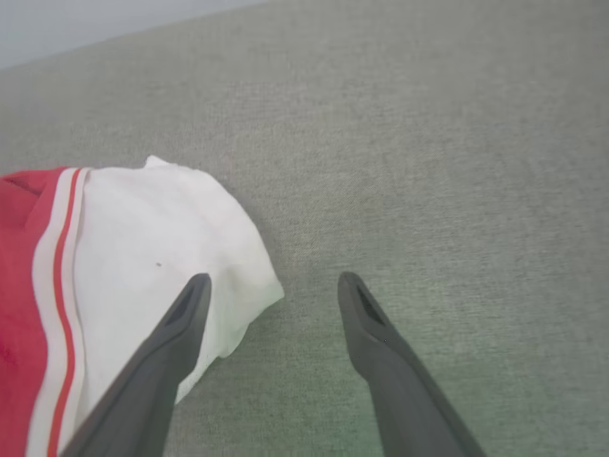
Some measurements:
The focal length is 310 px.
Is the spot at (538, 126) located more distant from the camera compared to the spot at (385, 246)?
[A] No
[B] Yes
B
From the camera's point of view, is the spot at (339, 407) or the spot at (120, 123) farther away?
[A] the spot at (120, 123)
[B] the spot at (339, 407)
A
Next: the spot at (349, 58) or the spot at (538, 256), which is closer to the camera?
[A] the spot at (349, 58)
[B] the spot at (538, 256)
B
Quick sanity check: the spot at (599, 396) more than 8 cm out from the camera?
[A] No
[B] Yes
B
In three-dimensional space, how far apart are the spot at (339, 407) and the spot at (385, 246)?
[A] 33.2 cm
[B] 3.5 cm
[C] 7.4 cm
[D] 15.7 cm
C
